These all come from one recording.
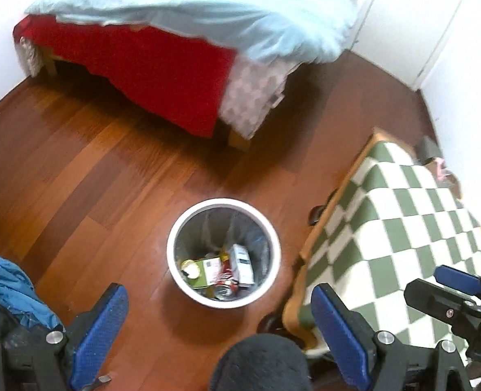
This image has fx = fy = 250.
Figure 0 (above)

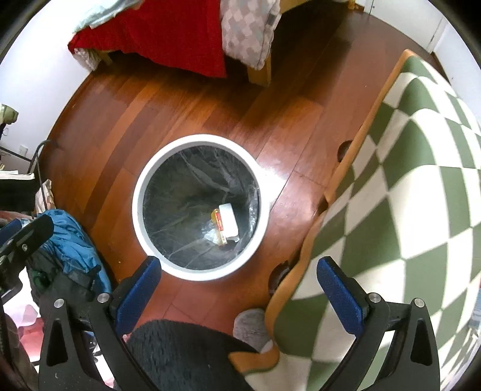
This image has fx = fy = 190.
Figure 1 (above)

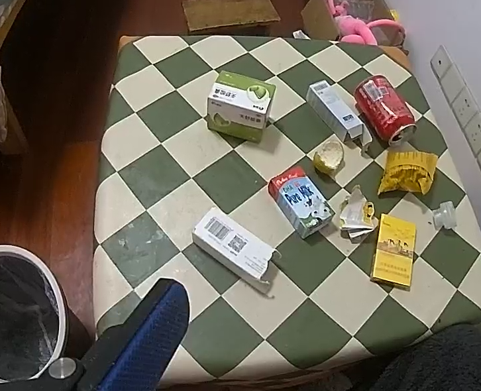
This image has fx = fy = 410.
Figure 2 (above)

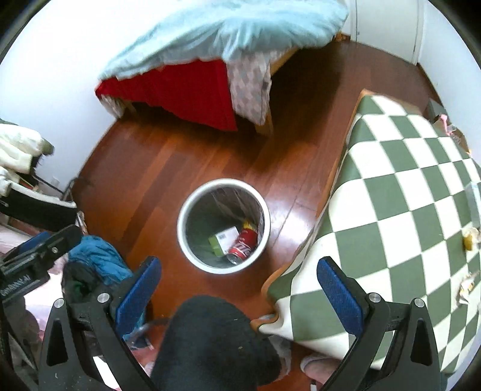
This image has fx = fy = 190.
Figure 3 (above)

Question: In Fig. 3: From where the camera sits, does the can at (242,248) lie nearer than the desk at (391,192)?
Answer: no

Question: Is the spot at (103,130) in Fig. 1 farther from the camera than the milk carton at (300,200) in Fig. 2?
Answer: yes

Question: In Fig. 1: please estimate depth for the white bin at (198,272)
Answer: 28.9 cm

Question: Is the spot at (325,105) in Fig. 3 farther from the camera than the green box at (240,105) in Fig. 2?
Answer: yes

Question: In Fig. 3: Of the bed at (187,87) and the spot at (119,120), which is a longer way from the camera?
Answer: the spot at (119,120)

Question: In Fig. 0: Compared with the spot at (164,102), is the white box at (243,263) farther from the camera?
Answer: no

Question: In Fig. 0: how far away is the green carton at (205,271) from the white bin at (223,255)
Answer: 11.7 cm

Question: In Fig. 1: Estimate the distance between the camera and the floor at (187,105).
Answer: 67.6 cm

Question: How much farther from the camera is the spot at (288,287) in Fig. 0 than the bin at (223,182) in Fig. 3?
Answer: 29.2 cm

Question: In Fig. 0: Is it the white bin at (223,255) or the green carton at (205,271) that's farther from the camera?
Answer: the white bin

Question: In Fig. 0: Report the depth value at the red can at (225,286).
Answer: 59.3 cm

